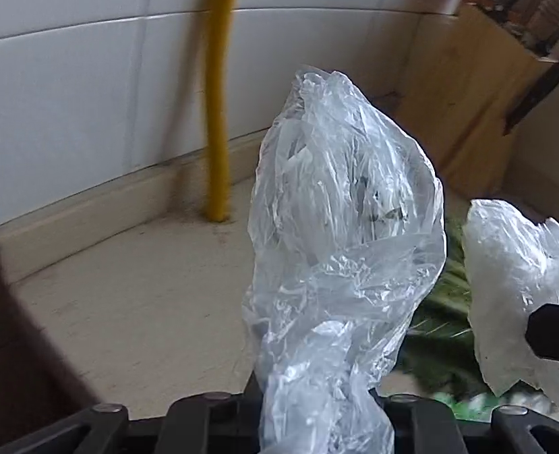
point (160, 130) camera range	37.7 cm
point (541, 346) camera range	14.0 cm
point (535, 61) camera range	45.3 cm
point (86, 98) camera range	30.5 cm
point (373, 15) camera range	52.7 cm
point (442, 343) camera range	33.9 cm
